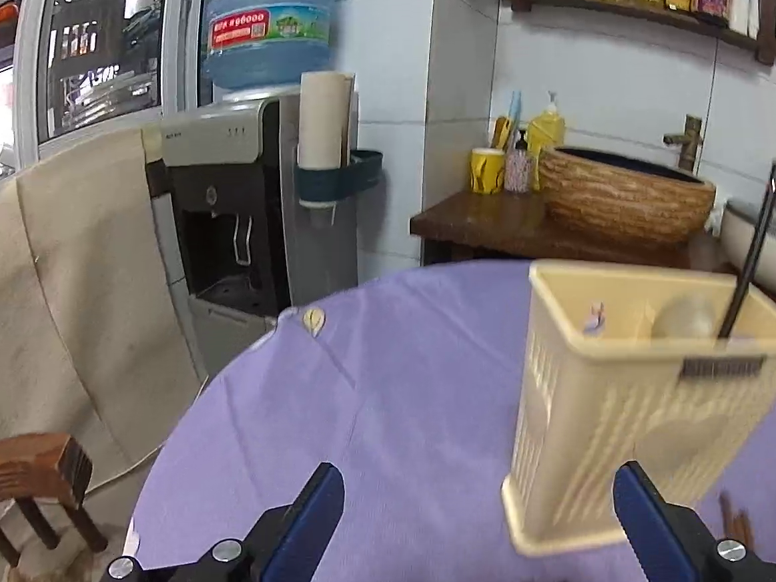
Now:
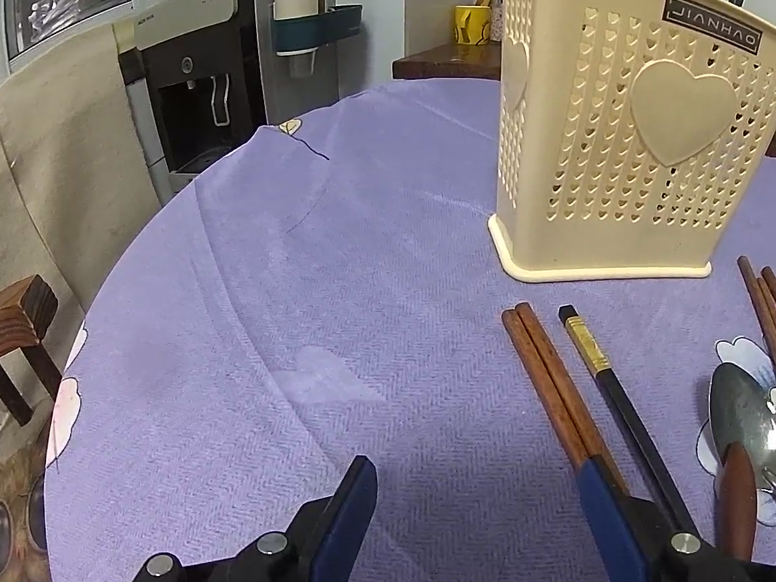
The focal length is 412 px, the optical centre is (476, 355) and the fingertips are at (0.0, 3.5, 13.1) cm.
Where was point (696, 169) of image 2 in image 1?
[687, 468]
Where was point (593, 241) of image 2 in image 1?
[591, 524]
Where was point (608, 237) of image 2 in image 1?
[603, 521]
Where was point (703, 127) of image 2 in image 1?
[697, 445]
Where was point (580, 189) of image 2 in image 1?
[583, 501]
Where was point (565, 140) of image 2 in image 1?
[575, 477]
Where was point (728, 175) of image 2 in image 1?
[717, 458]
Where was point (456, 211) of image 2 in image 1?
[472, 473]
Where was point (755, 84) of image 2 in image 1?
[751, 403]
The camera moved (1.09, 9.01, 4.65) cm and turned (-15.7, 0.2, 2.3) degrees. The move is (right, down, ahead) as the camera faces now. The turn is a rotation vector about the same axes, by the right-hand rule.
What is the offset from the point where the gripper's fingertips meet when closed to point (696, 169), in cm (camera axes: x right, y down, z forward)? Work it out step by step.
Same point in image 1: (687, 468)
Lens distortion: too large to triangulate
Depth ≈ 16.0 cm
Right of the camera ≈ 10.4 cm
Down from the camera ≈ -8.8 cm
Offset = (right, down, depth) - fingertips = (10.4, -8.8, 16.0) - (0.0, 3.5, 13.1) = (10.4, -12.3, 2.9) cm
Between the fingers? no
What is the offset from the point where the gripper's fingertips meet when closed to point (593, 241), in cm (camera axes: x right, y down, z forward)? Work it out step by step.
Same point in image 1: (591, 524)
Lens distortion: too large to triangulate
Depth ≈ 19.1 cm
Right of the camera ≈ 5.7 cm
Down from the camera ≈ -5.6 cm
Offset = (right, down, depth) - fingertips = (5.7, -5.6, 19.1) - (0.0, 3.5, 13.1) = (5.7, -9.1, 6.0) cm
Between the fingers? no
